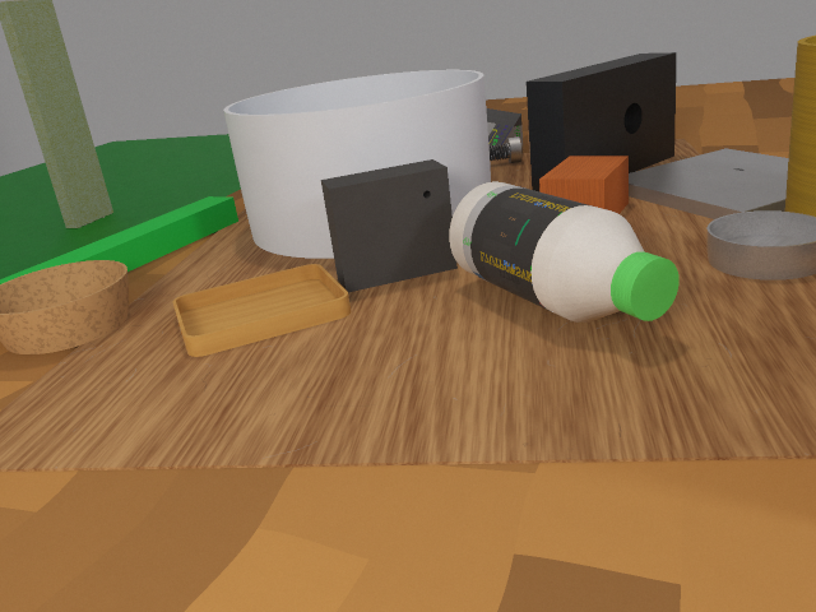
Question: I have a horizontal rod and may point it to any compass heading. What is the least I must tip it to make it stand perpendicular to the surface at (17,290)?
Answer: 12 degrees

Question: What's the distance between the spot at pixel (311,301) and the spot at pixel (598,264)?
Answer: 18.3 cm

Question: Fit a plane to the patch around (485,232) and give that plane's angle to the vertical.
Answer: 25 degrees

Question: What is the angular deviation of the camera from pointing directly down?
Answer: 67 degrees

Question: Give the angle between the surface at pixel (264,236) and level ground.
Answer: 88 degrees

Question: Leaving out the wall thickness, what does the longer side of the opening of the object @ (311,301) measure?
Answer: 9.2 cm

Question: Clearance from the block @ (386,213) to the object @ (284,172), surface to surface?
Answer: 2.8 cm

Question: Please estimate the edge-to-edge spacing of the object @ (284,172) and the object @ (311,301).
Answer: 4.3 cm

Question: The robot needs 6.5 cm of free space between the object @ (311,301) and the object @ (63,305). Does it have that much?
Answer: no

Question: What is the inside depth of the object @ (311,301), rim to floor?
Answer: 1.0 cm

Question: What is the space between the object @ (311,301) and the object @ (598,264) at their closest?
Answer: 6.7 cm

